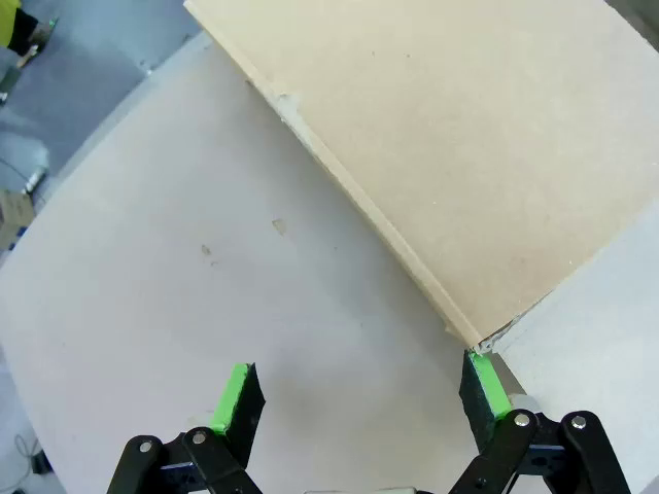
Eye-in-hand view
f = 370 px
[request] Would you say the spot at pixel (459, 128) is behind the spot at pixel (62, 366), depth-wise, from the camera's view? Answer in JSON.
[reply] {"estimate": false}
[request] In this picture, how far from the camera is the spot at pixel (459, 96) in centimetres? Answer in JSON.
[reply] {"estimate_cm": 13.1}
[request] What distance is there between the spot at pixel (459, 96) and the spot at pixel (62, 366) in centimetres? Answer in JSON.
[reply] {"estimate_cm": 39.4}
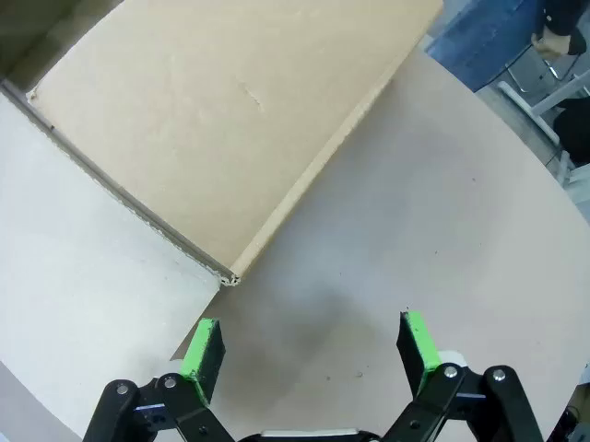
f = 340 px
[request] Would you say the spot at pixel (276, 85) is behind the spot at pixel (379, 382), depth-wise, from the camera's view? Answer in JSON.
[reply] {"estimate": false}
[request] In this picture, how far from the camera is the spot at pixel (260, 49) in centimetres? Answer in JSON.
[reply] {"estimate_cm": 15.7}
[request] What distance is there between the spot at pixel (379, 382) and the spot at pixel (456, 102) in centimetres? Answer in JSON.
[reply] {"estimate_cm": 24.7}
